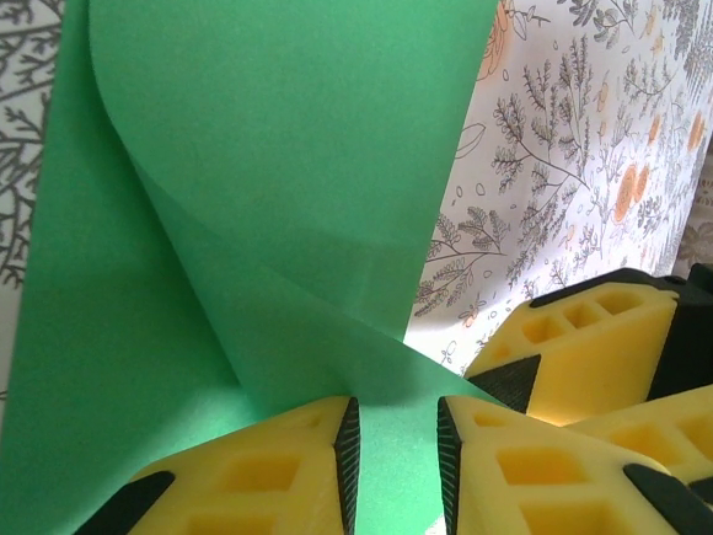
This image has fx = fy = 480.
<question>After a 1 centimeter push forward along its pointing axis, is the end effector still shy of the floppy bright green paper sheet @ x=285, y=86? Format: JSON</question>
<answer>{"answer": true}</answer>
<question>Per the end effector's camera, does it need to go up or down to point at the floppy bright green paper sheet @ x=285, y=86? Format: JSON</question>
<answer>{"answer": "up"}</answer>
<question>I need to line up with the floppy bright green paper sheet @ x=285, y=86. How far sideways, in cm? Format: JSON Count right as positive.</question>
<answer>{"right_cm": -2.1}</answer>
